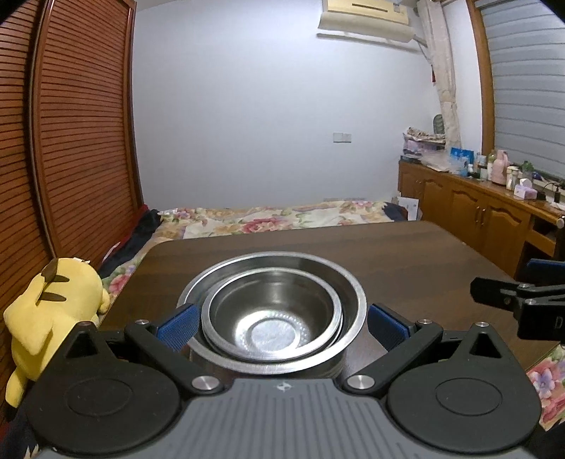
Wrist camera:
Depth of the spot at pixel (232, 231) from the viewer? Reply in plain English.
It's about 50.4 inches away.

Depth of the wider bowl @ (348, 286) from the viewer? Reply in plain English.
It's about 9.7 inches away.

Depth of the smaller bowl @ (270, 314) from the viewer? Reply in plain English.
It's about 11.2 inches away.

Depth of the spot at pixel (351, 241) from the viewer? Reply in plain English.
It's about 20.0 inches away.

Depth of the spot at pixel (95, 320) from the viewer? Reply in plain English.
It's about 22.2 inches away.

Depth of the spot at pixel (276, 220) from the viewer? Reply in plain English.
It's about 55.6 inches away.

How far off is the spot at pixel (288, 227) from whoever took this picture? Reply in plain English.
Roughly 51.6 inches from the viewpoint.

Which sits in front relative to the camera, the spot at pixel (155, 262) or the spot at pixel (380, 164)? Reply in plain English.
the spot at pixel (155, 262)

